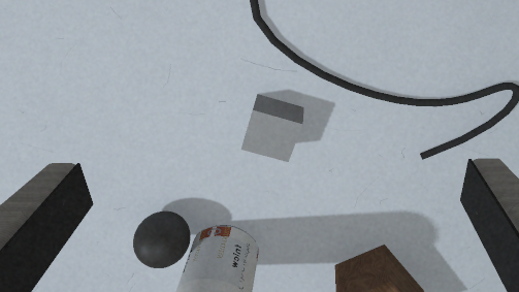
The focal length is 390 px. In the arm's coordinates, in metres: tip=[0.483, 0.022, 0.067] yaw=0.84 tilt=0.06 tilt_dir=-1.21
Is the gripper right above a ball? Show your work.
Ball: at (161, 240)
Going straight down, the gripper lands at: (298, 27)
Error right in the image ~ -0.096 m
Error up in the image ~ -0.143 m
Image right, in the arm's axes = (cos(yaw), sin(yaw)) = (cos(0.84), sin(0.84)) = (0.667, 0.745)
Image up, in the arm's axes = (-sin(yaw), cos(yaw)) = (-0.745, 0.667)
Move = error right * image right + error up * image up = -0.096 * (0.667, 0.745) + (-0.143) * (-0.745, 0.667) = (0.043, -0.167) m
Target = tip + move = (0.483, 0.022) + (0.043, -0.167) = (0.526, -0.145) m
Distance to move = sqrt(0.043**2 + (-0.167)**2) = 0.172 m
Lined up (within 0.02 m)? 0.172 >= 0.02, so no
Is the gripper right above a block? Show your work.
Block: at (273, 128)
Going straight down, the gripper lands at: (298, 27)
Error right in the image ~ -0.015 m
Error up in the image ~ -0.058 m
Image right, in the arm's axes = (cos(yaw), sin(yaw)) = (cos(0.84), sin(0.84)) = (0.667, 0.745)
Image up, in the arm's axes = (-sin(yaw), cos(yaw)) = (-0.745, 0.667)
Move = error right * image right + error up * image up = -0.015 * (0.667, 0.745) + (-0.058) * (-0.745, 0.667) = (0.033, -0.050) m
Target = tip + move = (0.483, 0.022) + (0.033, -0.050) = (0.516, -0.028) m
Distance to move = sqrt(0.033**2 + (-0.050)**2) = 0.060 m
Lined up (within 0.02 m)? 0.060 >= 0.02, so no
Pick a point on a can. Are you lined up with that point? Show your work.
Can: at (214, 290)
Going straight down, the gripper lands at: (298, 27)
Error right in the image ~ -0.055 m
Error up in the image ~ -0.160 m
Image right, in the arm's axes = (cos(yaw), sin(yaw)) = (cos(0.84), sin(0.84)) = (0.667, 0.745)
Image up, in the arm's axes = (-sin(yaw), cos(yaw)) = (-0.745, 0.667)
Move = error right * image right + error up * image up = -0.055 * (0.667, 0.745) + (-0.160) * (-0.745, 0.667) = (0.083, -0.148) m
Target = tip + move = (0.483, 0.022) + (0.083, -0.148) = (0.566, -0.126) m
Distance to move = sqrt(0.083**2 + (-0.148)**2) = 0.170 m
Lined up (within 0.02 m)? 0.170 >= 0.02, so no
